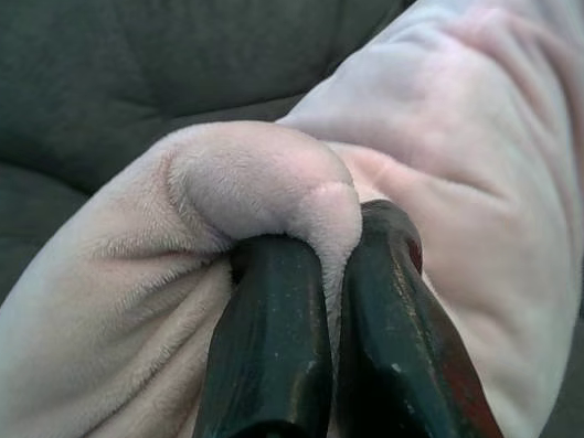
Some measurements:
distance from camera to the spot at pixel (170, 314) = 91 mm
the spot at pixel (61, 4) distance from viewpoint = 422 mm
the spot at pixel (144, 329) range from camera = 87 mm
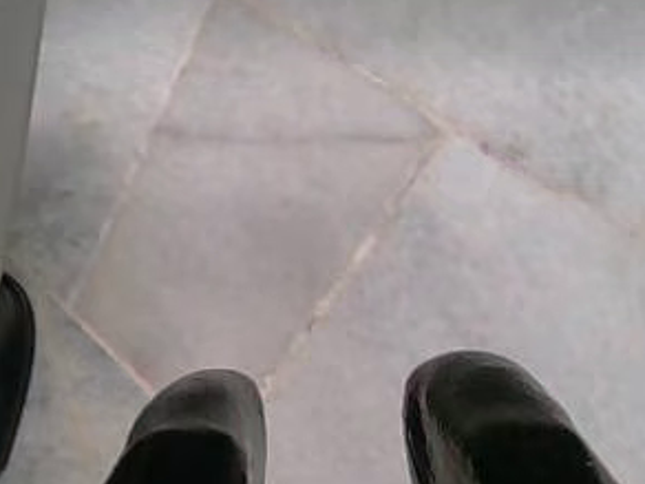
distance from camera to the spot at pixel (610, 40) = 566 mm
the spot at pixel (312, 266) distance from viewpoint = 540 mm
the spot at pixel (127, 361) range from camera = 521 mm
